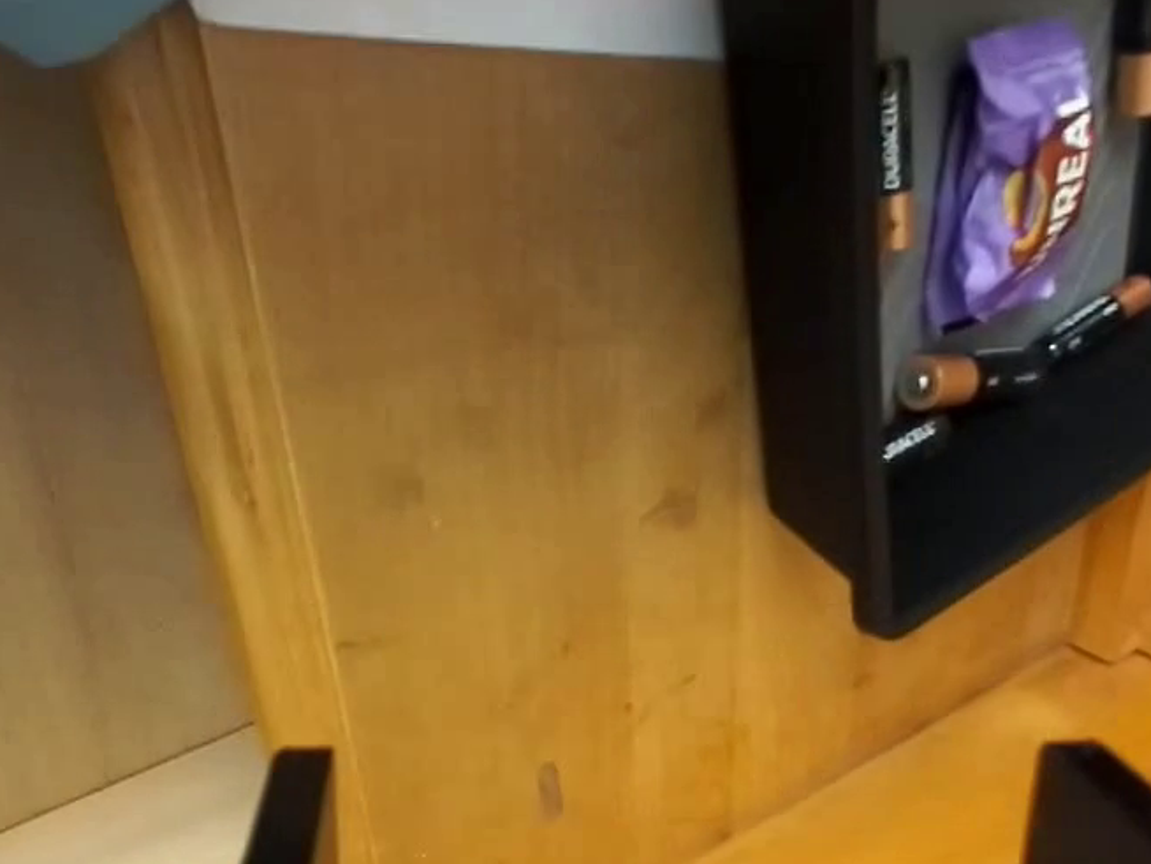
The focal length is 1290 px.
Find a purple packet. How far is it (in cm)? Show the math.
Location: (1014, 180)
Endpoints: (941, 167), (1084, 190)
Size in pixels = √((1084 − 941)² + (190 − 167)²) = 145 px
True size ≈ 3.6 cm
Distance from the camera = focal length × true size / size in pixels = 1290 × 3.6 / 145 = 32.0 cm
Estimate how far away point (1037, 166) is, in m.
0.306
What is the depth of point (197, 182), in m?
0.227
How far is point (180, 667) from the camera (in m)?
0.453
